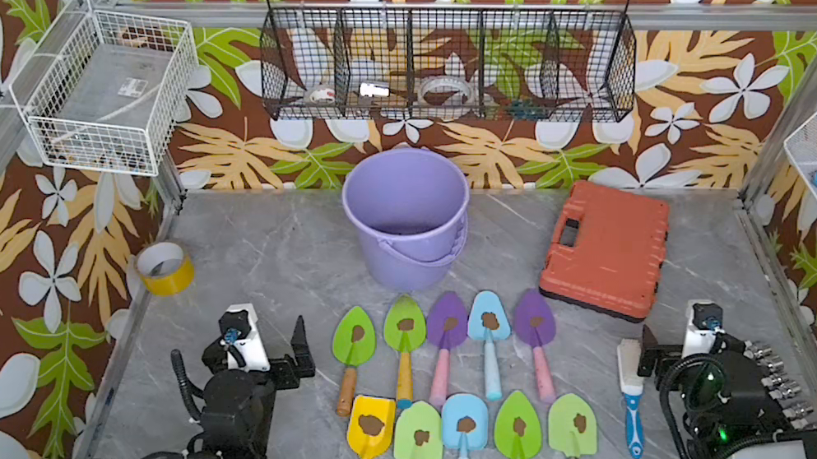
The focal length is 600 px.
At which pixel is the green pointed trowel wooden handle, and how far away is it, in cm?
(517, 429), 91.2 cm
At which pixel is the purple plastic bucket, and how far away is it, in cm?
(413, 232), 94.0 cm
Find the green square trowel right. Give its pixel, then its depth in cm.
(573, 428), 91.8 cm
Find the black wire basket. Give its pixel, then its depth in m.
(545, 54), 0.981 m
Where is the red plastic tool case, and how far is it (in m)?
(606, 251), 1.059 m
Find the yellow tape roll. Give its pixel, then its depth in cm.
(164, 270), 110.8 cm
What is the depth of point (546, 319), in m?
1.039
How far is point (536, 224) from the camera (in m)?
1.174
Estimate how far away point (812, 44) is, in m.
0.999
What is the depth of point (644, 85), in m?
1.059
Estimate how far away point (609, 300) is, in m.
1.002
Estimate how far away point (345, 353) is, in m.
0.994
